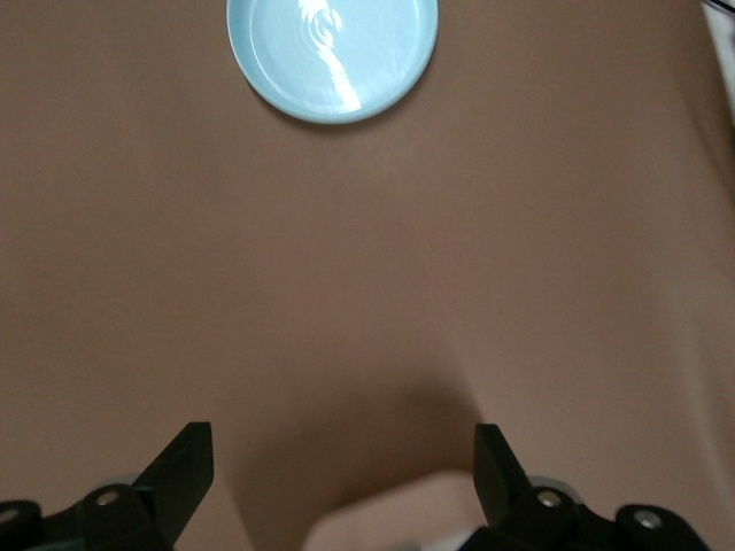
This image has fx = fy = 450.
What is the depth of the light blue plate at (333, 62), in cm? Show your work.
True size ≈ 16.9 cm
Opposite edges: (239, 61), (427, 61)
Apparent size = 427 - 239 = 188 px
Distance from the camera = focal length × true size / apparent size = 450 × 16.9 / 188 = 40.5 cm
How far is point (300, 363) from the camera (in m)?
0.424
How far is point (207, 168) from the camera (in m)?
0.415
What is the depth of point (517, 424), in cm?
42.5
